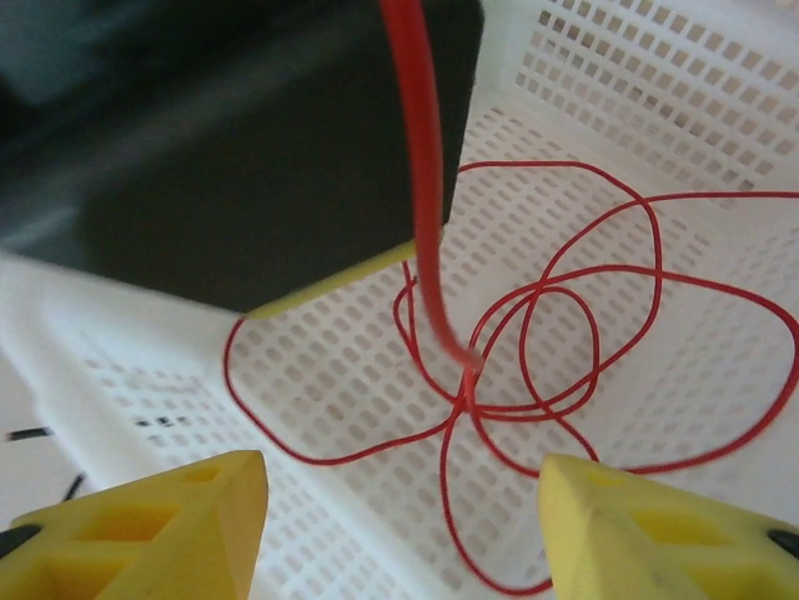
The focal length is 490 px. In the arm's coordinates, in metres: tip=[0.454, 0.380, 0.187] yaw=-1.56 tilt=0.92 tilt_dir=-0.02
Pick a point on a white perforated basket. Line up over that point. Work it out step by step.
White perforated basket: pixel (672, 94)
Spot straight below the gripper: (392, 511)
Error right in the picture ≈ 0.162 m
Error up in the picture ≈ 0.223 m
Picture right, in the arm's axes = (cos(yaw), sin(yaw)) = (cos(-1.56), sin(-1.56)) = (0.011, -1.000)
Picture up, in the arm's axes = (-sin(yaw), cos(yaw)) = (1.000, 0.011)
Move = error right × picture right + error up × picture up = 0.162 × (0.011, -1.000) + 0.223 × (1.000, 0.011) = (0.225, -0.160) m
Target = tip + move = (0.454, 0.380) + (0.225, -0.160) = (0.679, 0.220) m
Distance to move = √(0.225² + (-0.160)²) = 0.276 m
Lined up before the move (within 0.02 m)? 0.276 ≥ 0.02, so no
